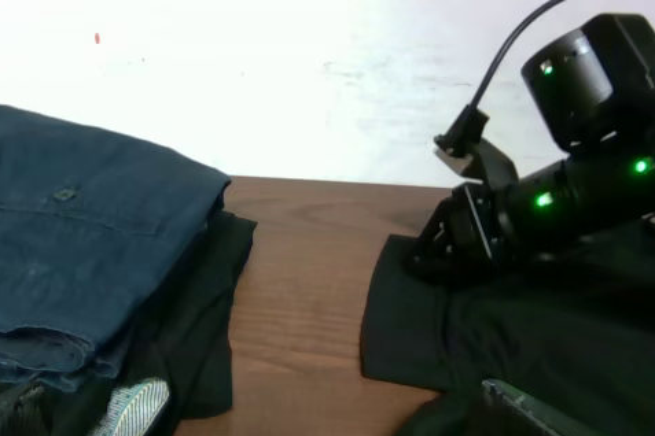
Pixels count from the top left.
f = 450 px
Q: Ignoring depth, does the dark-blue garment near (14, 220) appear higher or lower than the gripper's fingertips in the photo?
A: In the photo, the dark-blue garment near (14, 220) appears higher than the gripper's fingertips.
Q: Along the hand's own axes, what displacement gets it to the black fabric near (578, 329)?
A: It's 26.1 centimetres right, 14.9 centimetres down and 22.7 centimetres forward in the gripper's frame.
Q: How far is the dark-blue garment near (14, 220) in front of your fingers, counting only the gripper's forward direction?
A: About 18.1 centimetres.
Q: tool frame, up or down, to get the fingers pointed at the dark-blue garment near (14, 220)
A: It's down in the gripper's frame.
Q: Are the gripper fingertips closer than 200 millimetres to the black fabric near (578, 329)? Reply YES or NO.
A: NO
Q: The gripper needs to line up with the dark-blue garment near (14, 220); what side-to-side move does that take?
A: That's 15.2 centimetres left.
